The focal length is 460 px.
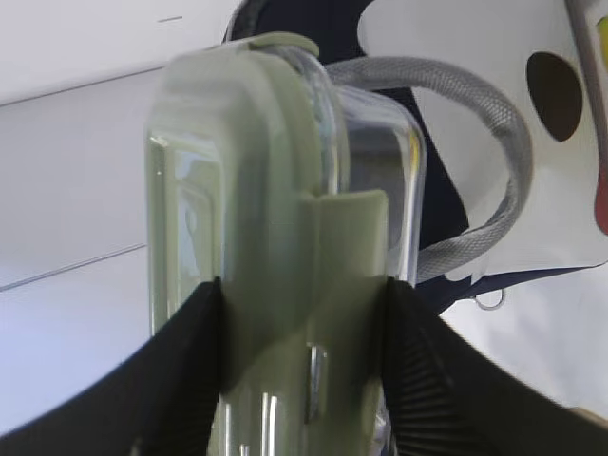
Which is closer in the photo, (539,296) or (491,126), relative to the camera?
(491,126)

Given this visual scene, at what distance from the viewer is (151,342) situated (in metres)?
0.087

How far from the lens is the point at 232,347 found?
106 mm

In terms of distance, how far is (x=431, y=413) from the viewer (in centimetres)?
7.6

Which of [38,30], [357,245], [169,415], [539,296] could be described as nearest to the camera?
[169,415]

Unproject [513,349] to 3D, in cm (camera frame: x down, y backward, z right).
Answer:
(14.2, -48.1, 21.2)

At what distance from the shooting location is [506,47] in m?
0.276

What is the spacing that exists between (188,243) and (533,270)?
260mm

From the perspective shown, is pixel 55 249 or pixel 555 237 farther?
pixel 55 249

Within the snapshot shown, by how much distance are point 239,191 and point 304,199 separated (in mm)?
15

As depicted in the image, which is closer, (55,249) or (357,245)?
(357,245)

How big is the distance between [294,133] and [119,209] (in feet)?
3.009

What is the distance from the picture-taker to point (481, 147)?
0.238m

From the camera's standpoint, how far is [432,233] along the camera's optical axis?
0.829 feet

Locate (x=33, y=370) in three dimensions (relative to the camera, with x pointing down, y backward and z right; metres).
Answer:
(0.321, -0.943, -0.546)

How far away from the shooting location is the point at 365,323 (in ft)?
0.343

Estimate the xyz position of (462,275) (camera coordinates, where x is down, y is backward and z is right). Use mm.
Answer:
(41, -293, 98)

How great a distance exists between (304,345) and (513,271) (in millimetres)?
253

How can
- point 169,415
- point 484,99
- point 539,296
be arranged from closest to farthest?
point 169,415 < point 484,99 < point 539,296

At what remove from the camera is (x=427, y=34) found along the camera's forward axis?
274 millimetres

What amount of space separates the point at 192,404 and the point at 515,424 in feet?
0.171

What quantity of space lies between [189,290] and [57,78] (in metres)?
0.874

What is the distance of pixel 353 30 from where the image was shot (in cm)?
26.8
